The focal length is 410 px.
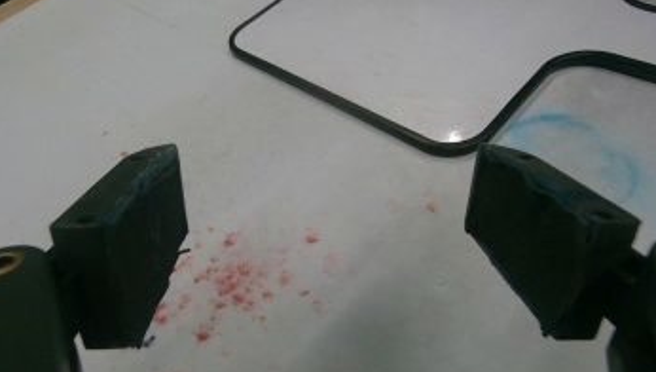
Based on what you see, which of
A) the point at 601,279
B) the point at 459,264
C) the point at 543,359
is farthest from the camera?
the point at 459,264

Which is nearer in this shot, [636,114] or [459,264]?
[459,264]

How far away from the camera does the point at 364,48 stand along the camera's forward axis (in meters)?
0.213

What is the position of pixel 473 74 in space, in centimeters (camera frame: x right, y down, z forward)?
(6.4, -4.9, 18.9)

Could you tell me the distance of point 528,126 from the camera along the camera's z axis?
6.73 inches

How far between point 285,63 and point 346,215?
10.0 centimetres

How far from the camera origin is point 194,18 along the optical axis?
0.883ft

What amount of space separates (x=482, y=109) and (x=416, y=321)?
0.310 feet

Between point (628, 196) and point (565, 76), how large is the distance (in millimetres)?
63

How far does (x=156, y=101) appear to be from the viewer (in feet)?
0.721

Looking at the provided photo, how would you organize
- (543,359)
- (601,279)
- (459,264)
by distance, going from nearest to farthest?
(601,279), (543,359), (459,264)

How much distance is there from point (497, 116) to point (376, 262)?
0.080 m

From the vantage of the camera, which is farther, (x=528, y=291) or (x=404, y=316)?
(x=404, y=316)

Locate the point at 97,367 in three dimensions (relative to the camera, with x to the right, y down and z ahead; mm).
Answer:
(-79, 62, 134)

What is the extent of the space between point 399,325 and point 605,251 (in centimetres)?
6.9

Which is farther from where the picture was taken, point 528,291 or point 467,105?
point 467,105

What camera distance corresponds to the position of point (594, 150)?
0.159 metres

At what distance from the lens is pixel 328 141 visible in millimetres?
183

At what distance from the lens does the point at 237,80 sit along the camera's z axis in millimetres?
220

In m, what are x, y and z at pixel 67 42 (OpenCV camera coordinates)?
(-0.182, -0.100, 0.278)

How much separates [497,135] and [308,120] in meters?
0.081

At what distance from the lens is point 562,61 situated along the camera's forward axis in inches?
7.30

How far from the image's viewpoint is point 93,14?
29.8 cm
